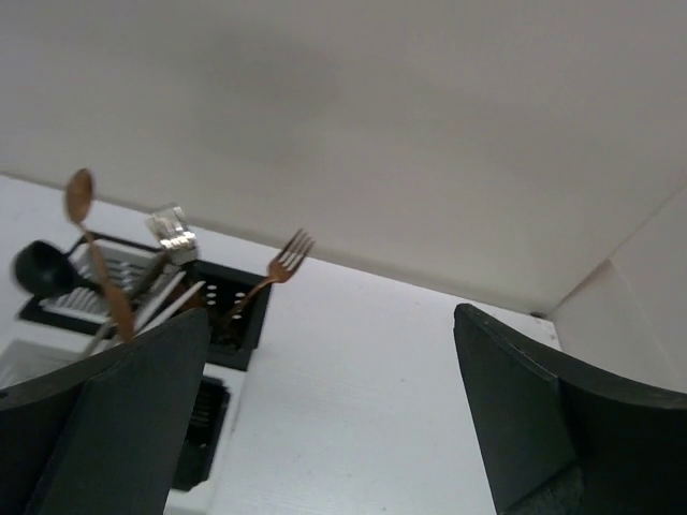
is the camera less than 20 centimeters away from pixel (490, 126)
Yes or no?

No

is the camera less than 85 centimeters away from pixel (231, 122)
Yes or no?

Yes

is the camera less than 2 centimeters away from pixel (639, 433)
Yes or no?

No

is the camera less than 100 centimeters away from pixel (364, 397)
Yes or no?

Yes

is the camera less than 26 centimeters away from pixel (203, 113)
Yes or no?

No

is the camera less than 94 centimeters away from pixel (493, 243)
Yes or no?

Yes

